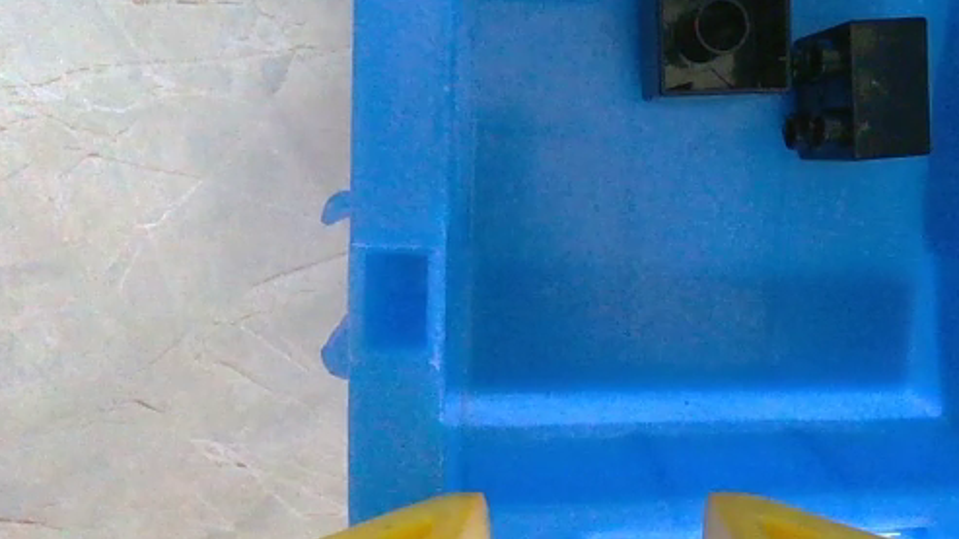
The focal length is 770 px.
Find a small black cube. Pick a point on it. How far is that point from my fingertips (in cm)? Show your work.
Where the fingertips would meet: pixel (594, 535), depth ≈ 9.3 cm
Small black cube: pixel (712, 10), depth ≈ 17.5 cm
Forward = object depth − fingertip depth = 17.5 − 9.3 = 8.2 cm
Right of the fingertips ≈ 2.8 cm
Down from the fingertips ≈ -8.9 cm
Total distance = √(forward² + right² + down²) = √(8.2² + 2.8² + (-8.9)²) = 12.4 cm
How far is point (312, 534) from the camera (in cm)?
19.9
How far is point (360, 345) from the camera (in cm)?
10.7
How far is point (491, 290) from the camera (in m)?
0.194
